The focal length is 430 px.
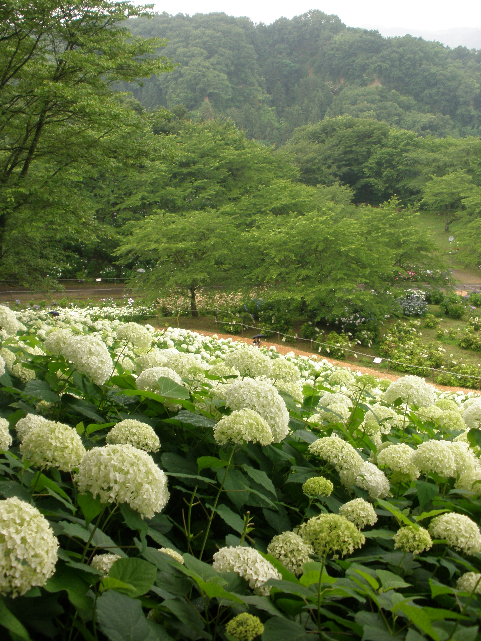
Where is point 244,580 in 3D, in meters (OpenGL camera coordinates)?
(0.01, -0.70, -1.17)

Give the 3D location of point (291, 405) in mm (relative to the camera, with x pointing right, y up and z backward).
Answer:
(253, -417, -2141)

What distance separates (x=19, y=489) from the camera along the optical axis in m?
1.17

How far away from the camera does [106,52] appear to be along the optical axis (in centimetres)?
1063

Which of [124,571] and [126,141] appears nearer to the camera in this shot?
[124,571]

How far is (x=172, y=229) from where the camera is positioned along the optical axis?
642 inches

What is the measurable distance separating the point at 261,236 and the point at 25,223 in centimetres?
854

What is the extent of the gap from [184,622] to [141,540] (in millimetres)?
320

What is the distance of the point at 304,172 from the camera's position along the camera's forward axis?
44.6m

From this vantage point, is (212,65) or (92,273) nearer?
(92,273)

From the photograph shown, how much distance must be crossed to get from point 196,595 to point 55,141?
476 inches

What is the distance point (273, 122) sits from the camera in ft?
244

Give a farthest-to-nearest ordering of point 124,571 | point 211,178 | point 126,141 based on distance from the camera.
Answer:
1. point 211,178
2. point 126,141
3. point 124,571

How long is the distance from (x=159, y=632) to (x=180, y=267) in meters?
16.2

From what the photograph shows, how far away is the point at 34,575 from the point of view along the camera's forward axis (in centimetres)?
85

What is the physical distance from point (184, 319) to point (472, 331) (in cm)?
1122

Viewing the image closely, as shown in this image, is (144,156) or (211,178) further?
(211,178)

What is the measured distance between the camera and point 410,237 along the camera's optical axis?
764 inches

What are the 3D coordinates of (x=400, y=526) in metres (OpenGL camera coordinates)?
(0.58, -0.75, -1.58)

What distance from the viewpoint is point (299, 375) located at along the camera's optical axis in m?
2.50

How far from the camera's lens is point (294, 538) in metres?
1.37

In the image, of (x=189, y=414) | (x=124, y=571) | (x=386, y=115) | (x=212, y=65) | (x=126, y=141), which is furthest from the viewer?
(x=212, y=65)

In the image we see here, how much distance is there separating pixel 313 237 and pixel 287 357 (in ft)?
31.6
